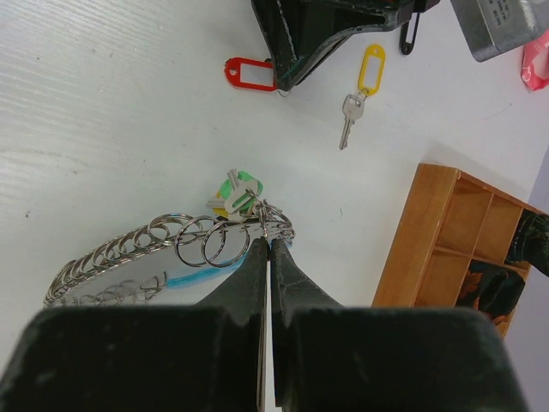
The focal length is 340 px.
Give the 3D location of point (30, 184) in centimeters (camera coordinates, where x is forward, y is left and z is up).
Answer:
(21.3, 15.7, 1.4)

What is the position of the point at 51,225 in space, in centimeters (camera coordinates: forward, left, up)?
(22.4, 15.1, -1.2)

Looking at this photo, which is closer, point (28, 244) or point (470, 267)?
point (28, 244)

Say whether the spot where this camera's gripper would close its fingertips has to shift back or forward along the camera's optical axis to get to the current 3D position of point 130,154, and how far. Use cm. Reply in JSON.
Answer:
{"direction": "forward", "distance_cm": 8.9}

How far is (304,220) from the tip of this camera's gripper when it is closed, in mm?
181

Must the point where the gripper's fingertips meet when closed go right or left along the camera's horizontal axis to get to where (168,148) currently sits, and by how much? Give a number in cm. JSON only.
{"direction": "left", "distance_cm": 7.7}

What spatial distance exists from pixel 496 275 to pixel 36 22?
513 millimetres

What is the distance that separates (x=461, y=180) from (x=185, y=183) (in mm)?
308

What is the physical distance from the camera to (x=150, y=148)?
244 millimetres

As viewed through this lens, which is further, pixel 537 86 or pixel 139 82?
pixel 537 86

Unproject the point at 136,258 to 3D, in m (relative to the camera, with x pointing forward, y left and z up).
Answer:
(0.249, 0.103, -0.039)

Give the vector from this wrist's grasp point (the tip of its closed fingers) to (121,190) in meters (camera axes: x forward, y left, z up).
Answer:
(0.091, 0.108, 0.028)

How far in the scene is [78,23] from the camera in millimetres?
207

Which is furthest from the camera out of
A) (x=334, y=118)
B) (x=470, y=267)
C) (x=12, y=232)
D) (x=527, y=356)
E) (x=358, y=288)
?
(x=527, y=356)

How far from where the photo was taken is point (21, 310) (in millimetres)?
227

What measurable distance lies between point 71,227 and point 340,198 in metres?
0.238

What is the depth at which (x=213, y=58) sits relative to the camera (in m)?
0.251

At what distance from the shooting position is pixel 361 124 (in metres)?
0.336

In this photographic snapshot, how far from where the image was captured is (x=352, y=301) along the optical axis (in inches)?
15.32

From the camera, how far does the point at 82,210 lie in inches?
9.11

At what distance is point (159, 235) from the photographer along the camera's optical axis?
26.3cm

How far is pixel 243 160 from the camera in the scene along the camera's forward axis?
0.924ft

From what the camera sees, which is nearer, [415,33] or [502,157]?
[415,33]

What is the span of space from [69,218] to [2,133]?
64 millimetres

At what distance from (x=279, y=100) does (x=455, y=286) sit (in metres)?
0.316

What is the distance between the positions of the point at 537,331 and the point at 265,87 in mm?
565

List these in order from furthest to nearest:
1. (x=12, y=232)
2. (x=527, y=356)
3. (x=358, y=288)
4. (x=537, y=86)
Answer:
1. (x=527, y=356)
2. (x=537, y=86)
3. (x=358, y=288)
4. (x=12, y=232)
